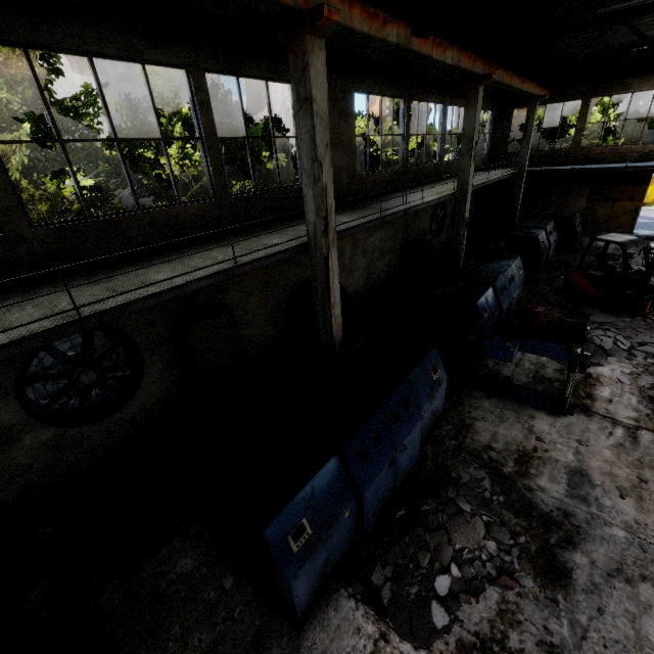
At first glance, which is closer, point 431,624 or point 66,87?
point 431,624

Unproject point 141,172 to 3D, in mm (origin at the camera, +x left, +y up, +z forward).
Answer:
(8255, 6891, 14555)

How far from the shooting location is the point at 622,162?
1933 centimetres

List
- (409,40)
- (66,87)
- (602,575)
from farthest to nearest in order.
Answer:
(66,87)
(409,40)
(602,575)

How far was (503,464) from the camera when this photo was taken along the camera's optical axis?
21.4ft

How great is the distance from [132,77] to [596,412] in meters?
82.5

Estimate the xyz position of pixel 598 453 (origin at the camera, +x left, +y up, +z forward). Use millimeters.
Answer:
(-5468, -2543, 6590)

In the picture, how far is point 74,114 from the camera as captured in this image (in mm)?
9984

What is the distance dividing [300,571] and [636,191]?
26920 mm

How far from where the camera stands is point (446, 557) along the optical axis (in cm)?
488

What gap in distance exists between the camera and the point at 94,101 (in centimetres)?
905

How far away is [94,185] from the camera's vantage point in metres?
12.2

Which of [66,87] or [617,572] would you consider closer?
[617,572]

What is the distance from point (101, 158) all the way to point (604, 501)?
18.2 m

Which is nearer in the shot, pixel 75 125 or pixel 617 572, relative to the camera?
pixel 617 572

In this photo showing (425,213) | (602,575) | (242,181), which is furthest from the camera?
(242,181)

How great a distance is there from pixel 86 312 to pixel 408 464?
19.7 ft

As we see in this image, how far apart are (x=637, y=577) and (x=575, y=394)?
14.0 feet

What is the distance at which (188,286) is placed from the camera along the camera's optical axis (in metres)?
5.52

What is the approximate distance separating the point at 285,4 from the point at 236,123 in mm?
15227

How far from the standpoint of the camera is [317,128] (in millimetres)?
6094

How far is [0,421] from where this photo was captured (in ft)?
19.3

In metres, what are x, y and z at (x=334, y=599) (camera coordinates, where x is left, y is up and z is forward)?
(-0.11, -3.96, 4.75)
